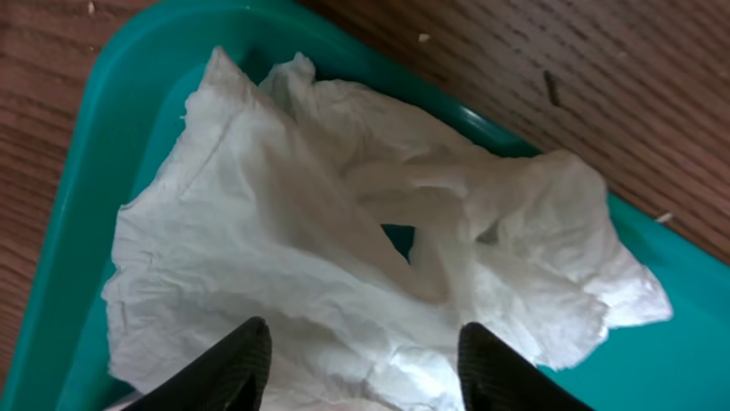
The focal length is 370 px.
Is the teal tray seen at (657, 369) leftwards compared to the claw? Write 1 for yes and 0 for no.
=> 0
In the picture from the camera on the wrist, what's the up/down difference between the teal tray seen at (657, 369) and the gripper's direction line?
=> Go 5.1 centimetres down.
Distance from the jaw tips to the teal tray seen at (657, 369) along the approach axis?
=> 3.3 centimetres ahead.
